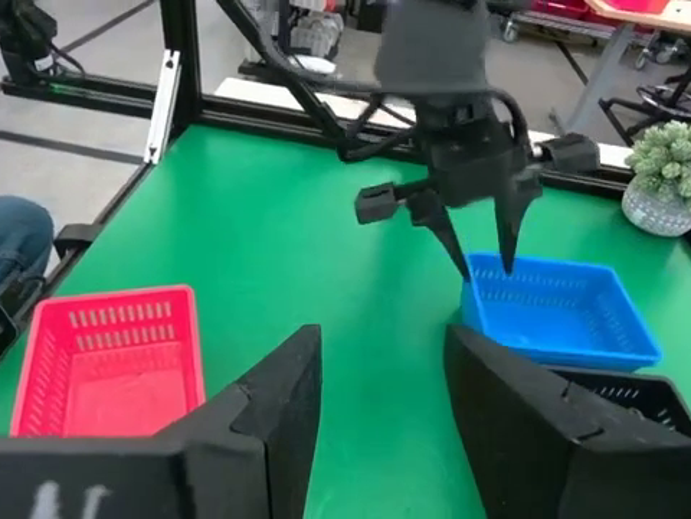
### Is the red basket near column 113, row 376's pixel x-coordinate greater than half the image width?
no

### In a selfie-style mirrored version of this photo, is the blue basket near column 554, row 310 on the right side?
no

